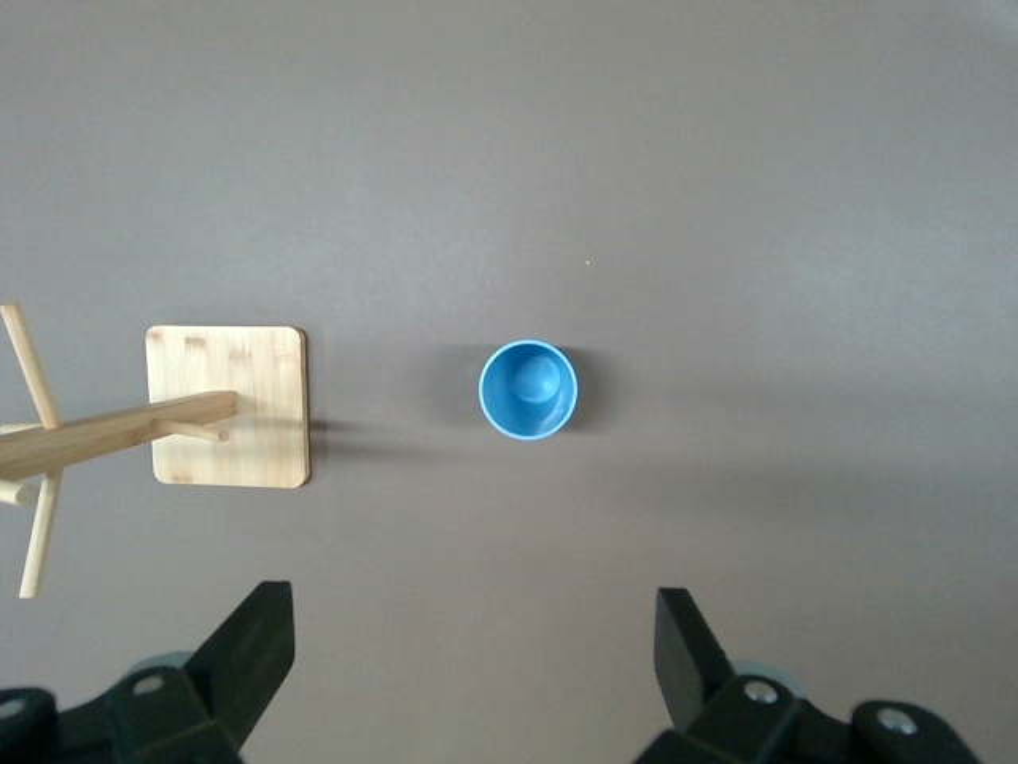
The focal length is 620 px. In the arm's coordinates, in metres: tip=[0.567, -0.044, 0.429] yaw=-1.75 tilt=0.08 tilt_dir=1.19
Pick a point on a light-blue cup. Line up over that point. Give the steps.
Light-blue cup: pixel (528, 390)
Where the gripper would land: (538, 428)
Gap right in the image ≈ -0.010 m
Gap up in the image ≈ 0.030 m
Image right, in the arm's axes = (cos(yaw), sin(yaw)) = (cos(-1.75), sin(-1.75)) = (-0.178, -0.984)
Image up, in the arm's axes = (-sin(yaw), cos(yaw)) = (0.984, -0.178)
Move = gap right · image right + gap up · image up = -0.010 · (-0.178, -0.984) + 0.030 · (0.984, -0.178) = (0.031, 0.005) m
New position = tip + move = (0.567, -0.044) + (0.031, 0.005) = (0.598, -0.039) m
Distance to move = √(0.031² + 0.005²) = 0.031 m
Lined up already (within 0.02 m)? 0.031 ≥ 0.02, so no
